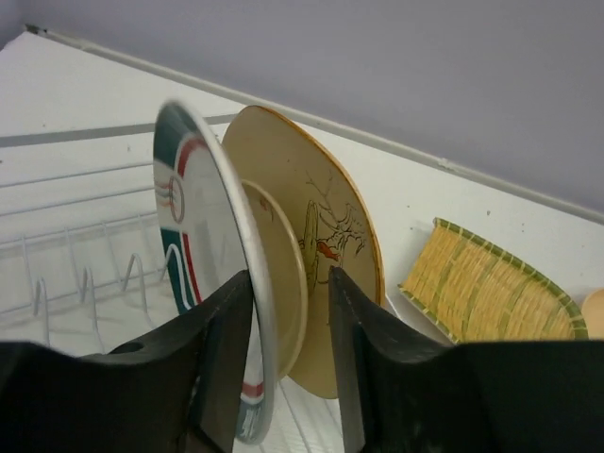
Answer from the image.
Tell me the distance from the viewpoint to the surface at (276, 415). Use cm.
Roughly 30.3 cm
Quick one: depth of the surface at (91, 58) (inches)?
Roughly 18.6 in
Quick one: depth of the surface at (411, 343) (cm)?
Roughly 7.6 cm
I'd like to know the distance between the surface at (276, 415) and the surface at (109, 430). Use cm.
Roughly 28.6 cm
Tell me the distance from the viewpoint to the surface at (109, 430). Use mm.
Roughly 47 mm
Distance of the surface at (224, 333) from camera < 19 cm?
Yes
